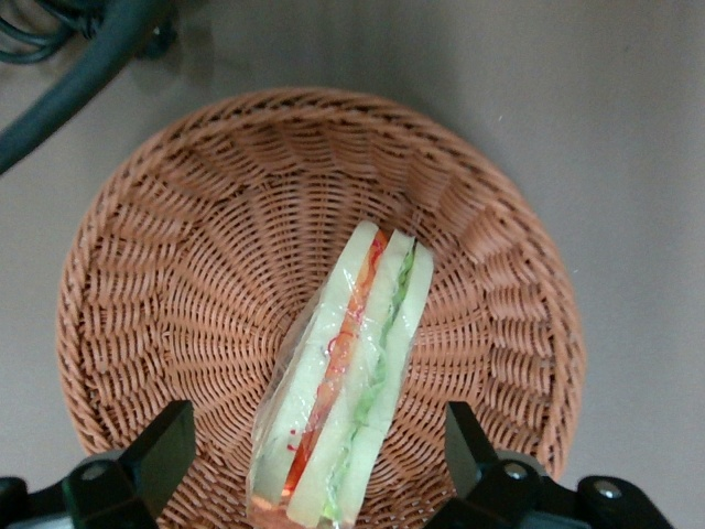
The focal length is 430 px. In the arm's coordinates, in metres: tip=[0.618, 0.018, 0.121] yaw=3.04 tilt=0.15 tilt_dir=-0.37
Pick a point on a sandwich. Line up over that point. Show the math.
Sandwich: at (347, 386)
Going straight down, the gripper lands at: (331, 390)
Offset right in the picture ≈ 0.006 m
Offset up in the picture ≈ 0.000 m
Picture right, in the arm's axes = (cos(yaw), sin(yaw)) = (cos(3.04), sin(3.04)) = (-0.995, 0.101)
Picture up, in the arm's axes = (-sin(yaw), cos(yaw)) = (-0.101, -0.995)
Move = offset right * picture right + offset up * picture up = 0.006 * (-0.995, 0.101) + 0.000 * (-0.101, -0.995) = (-0.006, 0.001) m
Target = tip + move = (0.618, 0.018) + (-0.006, 0.001) = (0.612, 0.019) m
Length of the move = sqrt((-0.006)^2 + 0.001^2) = 0.006 m
Lined up to begin with (within 0.02 m)? 0.006 < 0.02, so yes
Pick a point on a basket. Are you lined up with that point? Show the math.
Basket: at (166, 276)
Going straight down, the gripper lands at: (331, 390)
Offset right in the picture ≈ -0.129 m
Offset up in the picture ≈ 0.034 m
Picture right, in the arm's axes = (cos(yaw), sin(yaw)) = (cos(3.04), sin(3.04)) = (-0.995, 0.101)
Picture up, in the arm's axes = (-sin(yaw), cos(yaw)) = (-0.101, -0.995)
Move = offset right * picture right + offset up * picture up = -0.129 * (-0.995, 0.101) + 0.034 * (-0.101, -0.995) = (0.125, -0.047) m
Target = tip + move = (0.618, 0.018) + (0.125, -0.047) = (0.743, -0.029) m
Length of the move = sqrt(0.125^2 + (-0.047)^2) = 0.134 m
Lined up (within 0.02 m)? 0.134 >= 0.02, so no
